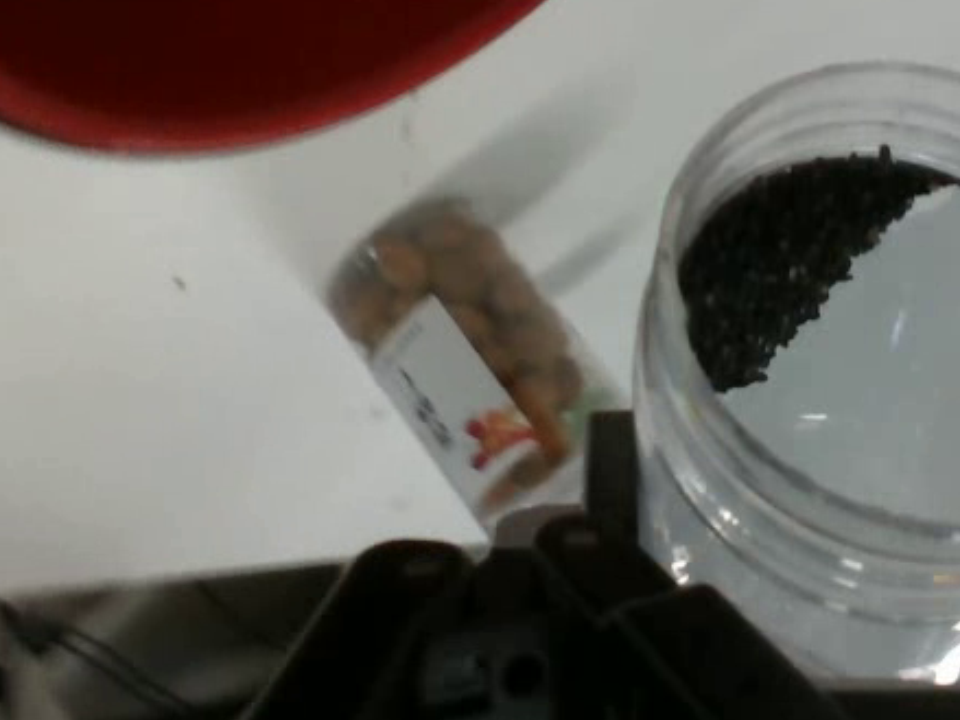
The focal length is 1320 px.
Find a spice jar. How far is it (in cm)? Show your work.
Pixel: (480, 362)
Edge pixels: (404, 414), (554, 307)
Size in pixels = sqrt((554 - 404)^2 + (414 - 307)^2) = 184 px
Real size: about 6.0 cm
Depth = focal length * real size / size in pixels = 1320 * 6.0 / 184 = 43.0 cm
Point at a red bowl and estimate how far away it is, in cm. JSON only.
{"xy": [261, 33], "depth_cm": 24.4}
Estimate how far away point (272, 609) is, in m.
1.628
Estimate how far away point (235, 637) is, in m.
1.634
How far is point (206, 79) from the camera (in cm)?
23.3
